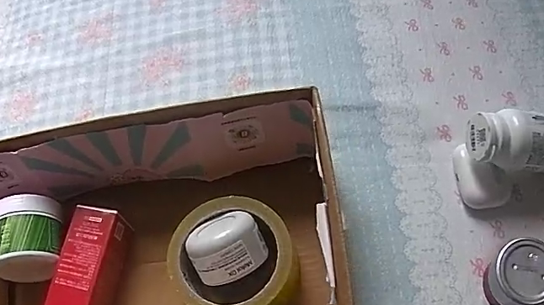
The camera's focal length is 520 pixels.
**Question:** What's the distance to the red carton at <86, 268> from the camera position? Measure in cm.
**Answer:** Around 38.9 cm.

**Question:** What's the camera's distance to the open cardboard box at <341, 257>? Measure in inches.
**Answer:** 12.3 in from the camera.

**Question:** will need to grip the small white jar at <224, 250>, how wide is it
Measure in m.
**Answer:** 0.054 m wide.

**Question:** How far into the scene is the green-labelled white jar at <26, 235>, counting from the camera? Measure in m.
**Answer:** The depth is 0.379 m.

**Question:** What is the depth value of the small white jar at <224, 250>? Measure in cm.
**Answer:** About 36.1 cm.

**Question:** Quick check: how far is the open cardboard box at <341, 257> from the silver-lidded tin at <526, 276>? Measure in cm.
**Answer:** About 14.9 cm, straight-line.

